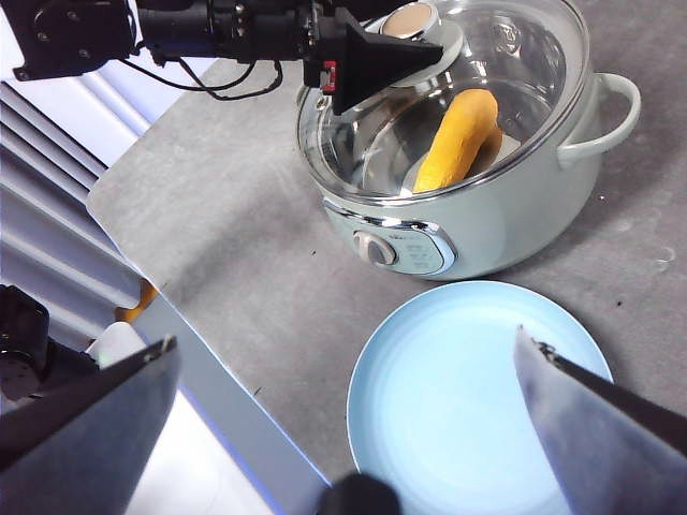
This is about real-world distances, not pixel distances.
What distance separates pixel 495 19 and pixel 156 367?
1.400 feet

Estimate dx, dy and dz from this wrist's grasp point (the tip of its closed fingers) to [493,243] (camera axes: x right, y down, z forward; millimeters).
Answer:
(109, -36, 240)

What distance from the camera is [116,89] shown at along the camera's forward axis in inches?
54.61

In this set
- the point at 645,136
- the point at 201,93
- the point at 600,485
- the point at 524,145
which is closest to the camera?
the point at 600,485

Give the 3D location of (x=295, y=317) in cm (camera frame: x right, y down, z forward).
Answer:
(-5.9, 6.4, 50.4)

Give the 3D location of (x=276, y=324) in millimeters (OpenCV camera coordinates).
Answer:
(-80, 72, 509)

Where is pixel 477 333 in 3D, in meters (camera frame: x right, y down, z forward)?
(0.105, 0.065, 0.407)

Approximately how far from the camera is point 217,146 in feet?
2.392

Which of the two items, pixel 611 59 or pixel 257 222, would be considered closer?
pixel 611 59

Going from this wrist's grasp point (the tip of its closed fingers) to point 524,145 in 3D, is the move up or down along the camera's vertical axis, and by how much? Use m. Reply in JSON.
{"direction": "up", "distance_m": 0.100}

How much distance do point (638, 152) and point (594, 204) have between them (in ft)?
0.211

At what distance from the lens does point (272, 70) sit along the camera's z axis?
773mm

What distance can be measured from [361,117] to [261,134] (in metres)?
0.261

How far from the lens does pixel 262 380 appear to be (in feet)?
1.574

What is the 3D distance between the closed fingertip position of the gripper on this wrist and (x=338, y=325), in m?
0.345

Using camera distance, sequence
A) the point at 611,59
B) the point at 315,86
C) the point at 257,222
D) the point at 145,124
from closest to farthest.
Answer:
the point at 315,86, the point at 611,59, the point at 257,222, the point at 145,124

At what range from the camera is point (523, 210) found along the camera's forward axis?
1.165ft

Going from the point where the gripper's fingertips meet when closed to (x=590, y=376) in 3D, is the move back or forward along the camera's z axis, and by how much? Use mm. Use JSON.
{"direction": "back", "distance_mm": 25}

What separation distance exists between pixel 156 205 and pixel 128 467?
2.186ft

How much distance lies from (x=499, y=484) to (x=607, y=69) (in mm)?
416

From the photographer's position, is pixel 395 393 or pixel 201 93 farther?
pixel 201 93

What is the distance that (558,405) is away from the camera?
11.1 centimetres

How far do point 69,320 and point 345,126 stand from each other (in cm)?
146.2

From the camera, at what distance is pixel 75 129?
1381 millimetres

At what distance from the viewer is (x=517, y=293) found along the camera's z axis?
393mm

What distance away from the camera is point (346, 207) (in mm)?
384
